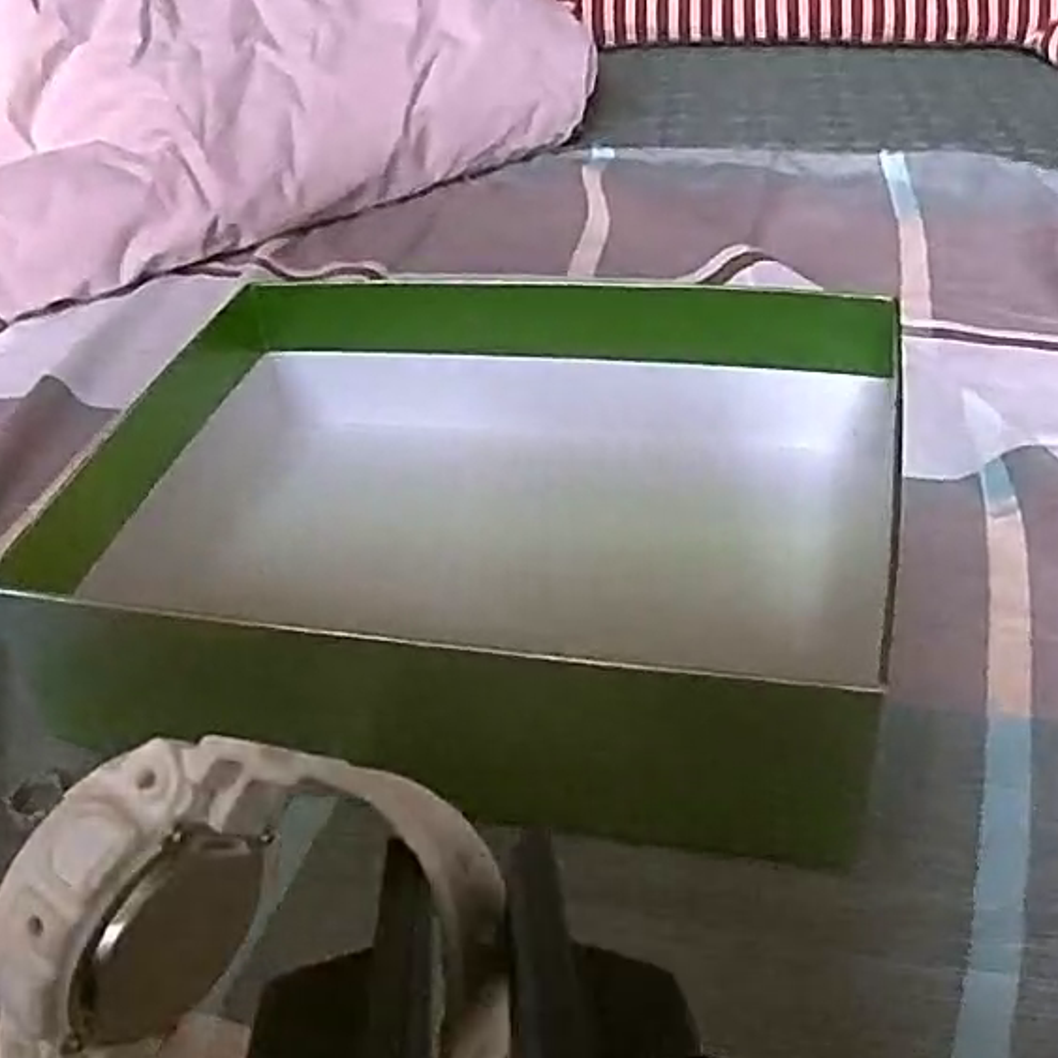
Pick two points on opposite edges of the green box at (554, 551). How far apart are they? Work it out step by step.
Actual size ≈ 29.2 cm
Edge pixels: (47, 500), (891, 585)
Size in the image = √((891 - 47)² + (585 - 500)²) = 848 px
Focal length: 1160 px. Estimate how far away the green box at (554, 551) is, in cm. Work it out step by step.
Distance = focal length × actual size / size in the image = 1160 × 29.2 / 848 = 39.9 cm
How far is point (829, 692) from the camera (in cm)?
26.3
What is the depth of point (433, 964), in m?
0.098
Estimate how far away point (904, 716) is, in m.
0.345
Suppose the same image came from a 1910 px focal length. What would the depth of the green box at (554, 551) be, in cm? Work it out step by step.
Distance = focal length × actual size / size in the image = 1910 × 29.2 / 848 = 65.8 cm
